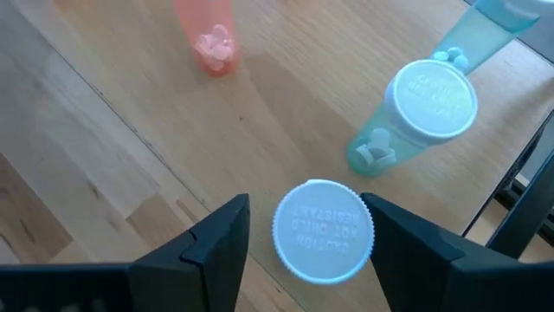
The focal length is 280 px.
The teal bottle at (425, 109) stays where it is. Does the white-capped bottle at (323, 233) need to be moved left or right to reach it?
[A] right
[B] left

A

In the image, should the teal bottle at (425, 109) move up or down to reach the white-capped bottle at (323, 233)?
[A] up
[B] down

B

